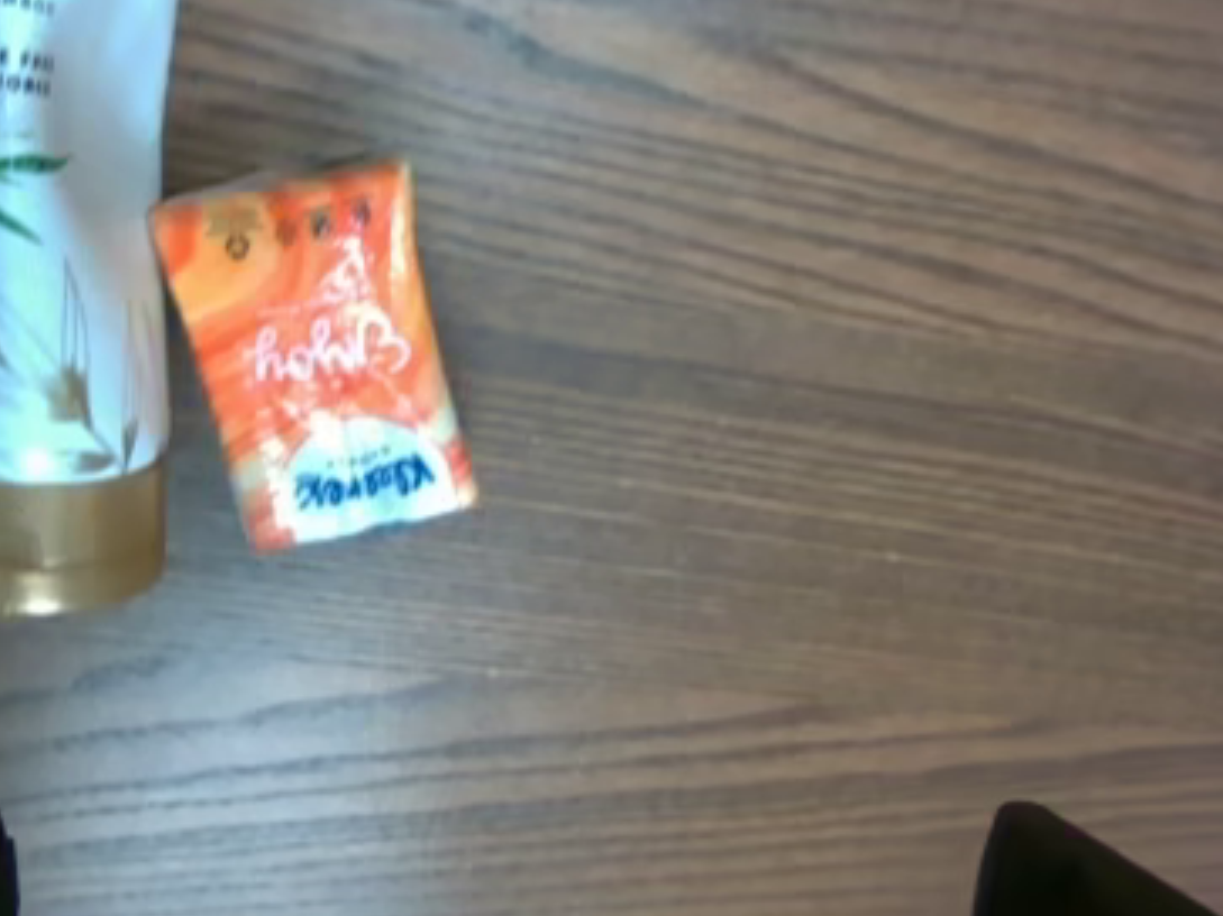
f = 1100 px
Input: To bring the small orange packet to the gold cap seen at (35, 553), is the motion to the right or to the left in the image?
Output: left
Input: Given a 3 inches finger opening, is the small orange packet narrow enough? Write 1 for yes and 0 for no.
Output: 1
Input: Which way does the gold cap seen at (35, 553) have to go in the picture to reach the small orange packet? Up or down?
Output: up
